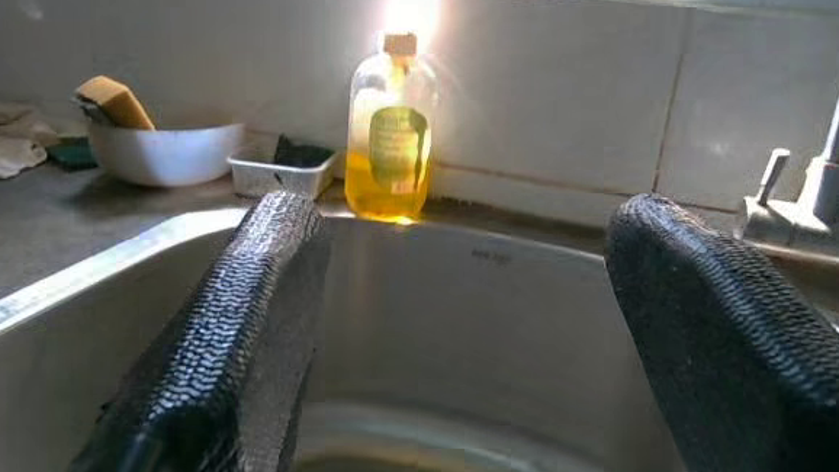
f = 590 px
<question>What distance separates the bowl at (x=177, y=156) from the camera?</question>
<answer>~47.1 centimetres</answer>
